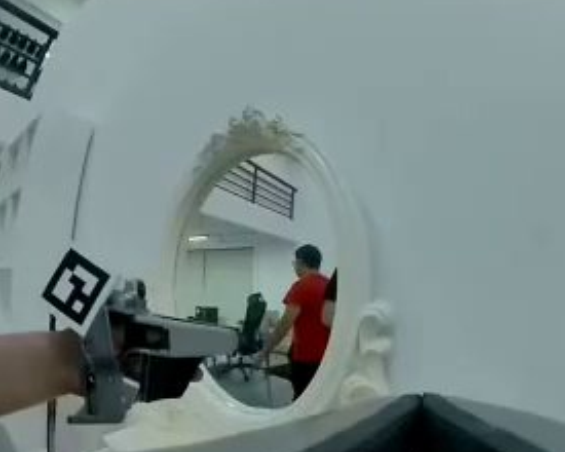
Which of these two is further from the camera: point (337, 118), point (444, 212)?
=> point (337, 118)
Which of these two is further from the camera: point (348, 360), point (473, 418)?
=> point (348, 360)
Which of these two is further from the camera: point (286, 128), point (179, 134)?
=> point (179, 134)
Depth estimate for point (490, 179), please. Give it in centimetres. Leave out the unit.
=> 45.5
